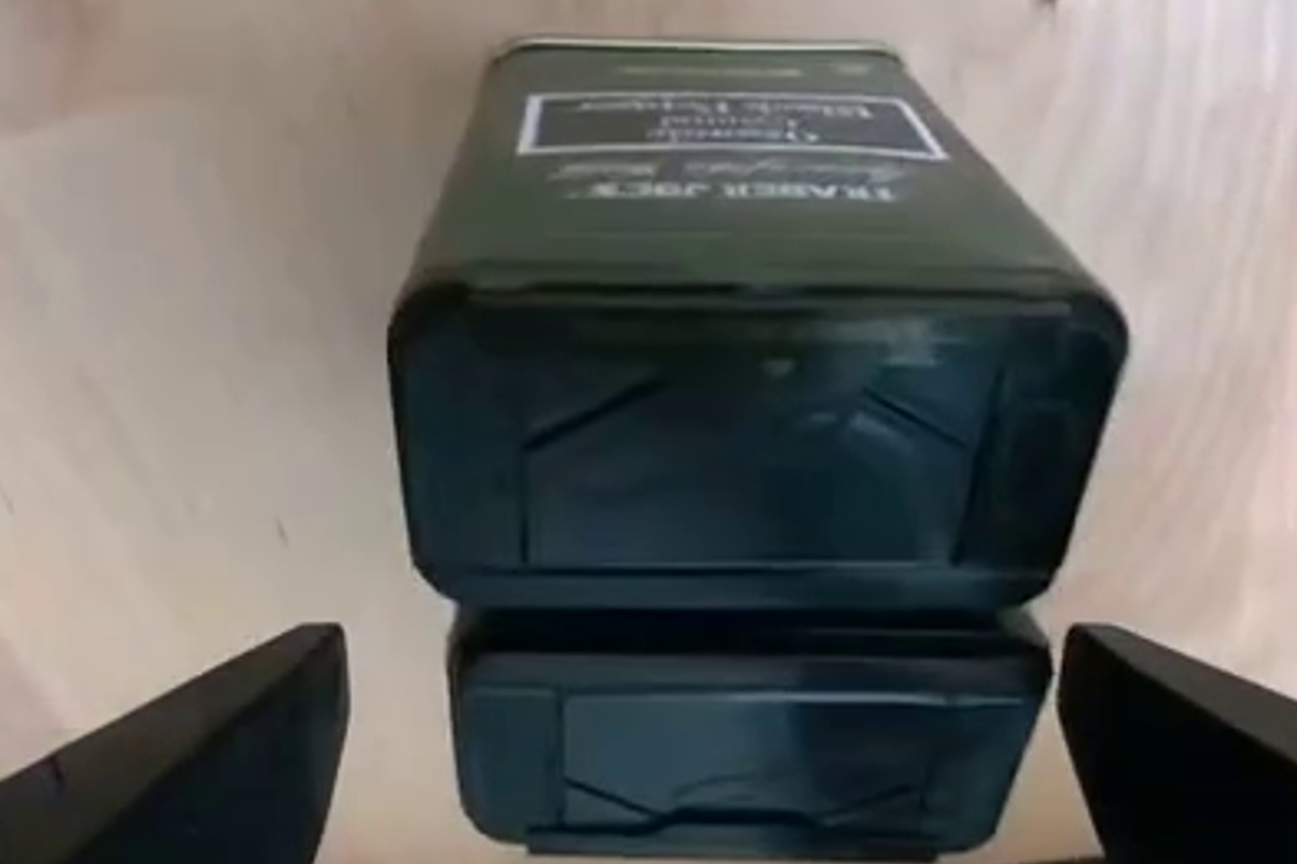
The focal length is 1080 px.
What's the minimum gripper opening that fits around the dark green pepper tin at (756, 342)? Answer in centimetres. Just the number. 5.4
